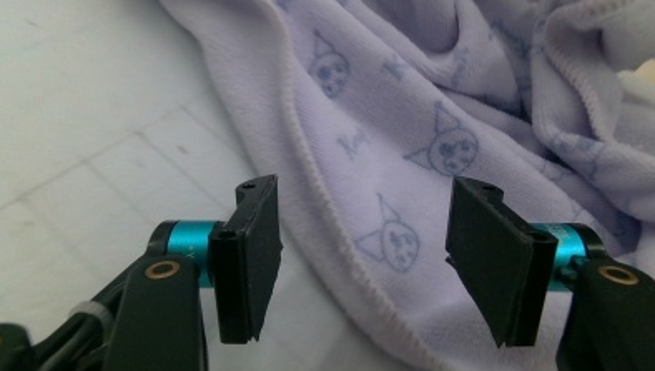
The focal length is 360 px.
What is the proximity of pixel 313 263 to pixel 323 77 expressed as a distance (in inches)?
3.50

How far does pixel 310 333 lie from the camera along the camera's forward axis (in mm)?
107

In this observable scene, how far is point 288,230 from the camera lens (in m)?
0.106

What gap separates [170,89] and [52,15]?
0.206 feet

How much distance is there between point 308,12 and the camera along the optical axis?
0.162 m

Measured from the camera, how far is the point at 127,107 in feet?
0.445

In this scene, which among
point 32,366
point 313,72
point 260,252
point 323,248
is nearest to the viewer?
point 32,366

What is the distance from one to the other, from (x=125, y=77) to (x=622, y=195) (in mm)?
211

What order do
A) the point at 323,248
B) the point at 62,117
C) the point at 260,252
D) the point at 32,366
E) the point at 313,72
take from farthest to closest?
1. the point at 313,72
2. the point at 62,117
3. the point at 323,248
4. the point at 260,252
5. the point at 32,366

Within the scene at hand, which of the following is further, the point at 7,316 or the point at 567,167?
the point at 567,167

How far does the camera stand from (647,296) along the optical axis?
0.196 ft

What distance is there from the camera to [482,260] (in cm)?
8.0

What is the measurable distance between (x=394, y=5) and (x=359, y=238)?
141mm

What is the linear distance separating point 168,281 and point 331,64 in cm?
12.1

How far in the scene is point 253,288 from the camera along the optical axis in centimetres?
7.2

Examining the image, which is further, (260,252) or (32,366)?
(260,252)

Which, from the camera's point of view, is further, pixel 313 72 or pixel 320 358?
pixel 313 72

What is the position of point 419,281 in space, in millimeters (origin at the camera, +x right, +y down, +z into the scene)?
(26, 27, 102)

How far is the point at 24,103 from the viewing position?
0.126m

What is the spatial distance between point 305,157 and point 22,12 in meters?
0.140

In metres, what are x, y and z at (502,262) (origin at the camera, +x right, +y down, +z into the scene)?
(0.036, 0.016, 0.074)

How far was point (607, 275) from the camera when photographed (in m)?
0.066

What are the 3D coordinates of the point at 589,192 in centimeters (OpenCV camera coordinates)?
(11.8, 0.3, 16.1)
